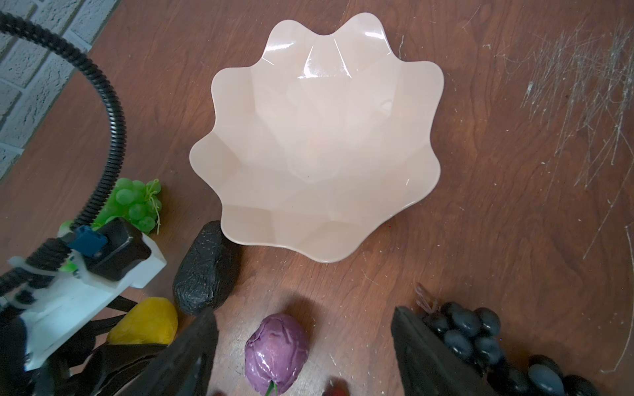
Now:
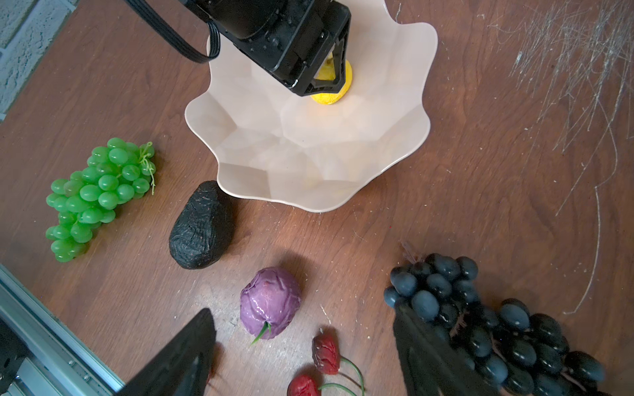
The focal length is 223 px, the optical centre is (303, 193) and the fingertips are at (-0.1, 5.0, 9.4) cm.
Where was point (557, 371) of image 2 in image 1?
out of view
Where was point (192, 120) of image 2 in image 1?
[196, 163]
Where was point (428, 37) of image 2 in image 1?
[432, 74]
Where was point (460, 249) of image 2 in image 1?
[479, 294]
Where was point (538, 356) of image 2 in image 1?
out of view
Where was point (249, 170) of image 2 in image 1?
[253, 211]
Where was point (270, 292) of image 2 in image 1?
[276, 346]
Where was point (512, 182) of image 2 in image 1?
[532, 221]
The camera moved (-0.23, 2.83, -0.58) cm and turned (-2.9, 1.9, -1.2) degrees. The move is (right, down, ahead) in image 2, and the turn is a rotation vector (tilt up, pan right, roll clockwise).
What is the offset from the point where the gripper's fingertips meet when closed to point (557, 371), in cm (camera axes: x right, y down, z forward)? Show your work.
Same point in image 1: out of view, so can't triangulate
Estimated depth ≈ 15.8 cm
Right of the camera ≈ 18.1 cm
Down from the camera ≈ 11.8 cm
Offset = (right, down, depth) - fingertips = (18.1, 11.8, 15.8) - (-0.1, 5.0, 9.4) = (18.2, 6.8, 6.4) cm
Would the fingertips close on that exact spot? no
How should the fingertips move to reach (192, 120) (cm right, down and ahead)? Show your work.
Same point in image 1: (196, 163)
Lens distortion: small, but non-square pixels can throw off triangulation
Estimated depth ≈ 23.8 cm
Right of the camera ≈ -11.9 cm
Down from the camera ≈ -7.2 cm
Offset = (right, down, depth) - fingertips = (-11.9, -7.2, 23.8) - (-0.1, 5.0, 9.4) = (-11.8, -12.2, 14.4) cm
Would the fingertips close on that exact spot? no
